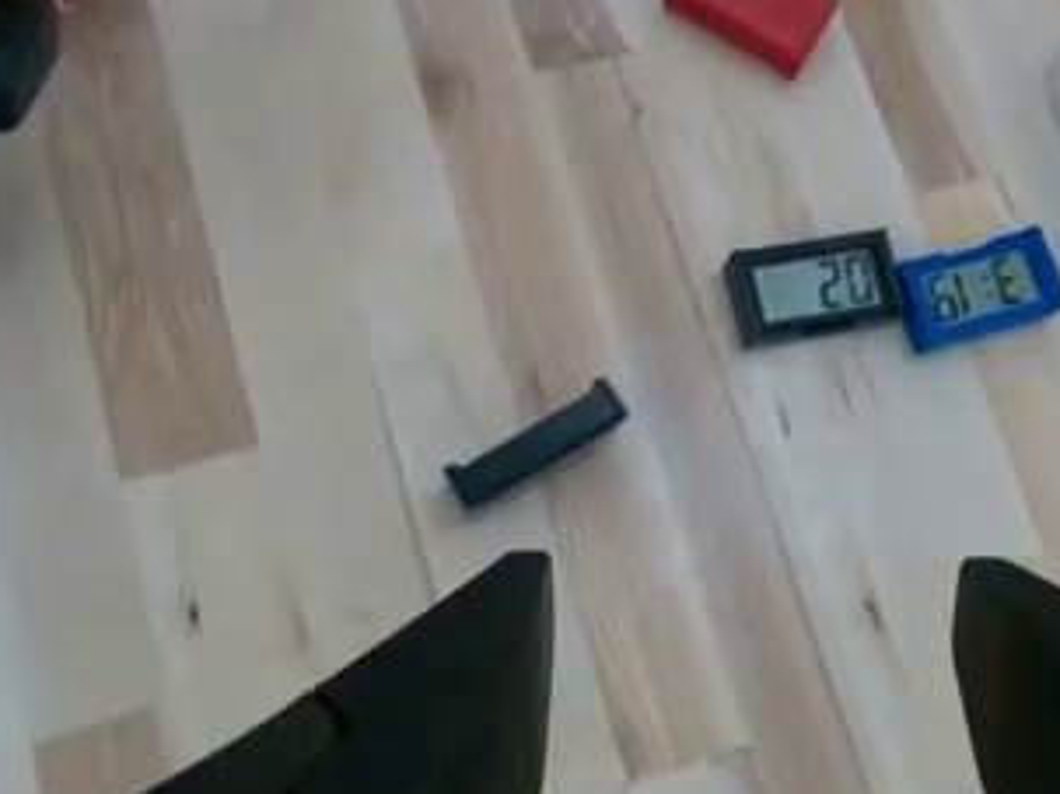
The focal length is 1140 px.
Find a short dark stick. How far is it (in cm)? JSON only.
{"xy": [536, 445], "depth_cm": 37.1}
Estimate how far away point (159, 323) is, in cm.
39.4
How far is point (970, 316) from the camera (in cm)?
43.2
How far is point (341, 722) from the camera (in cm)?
7.0
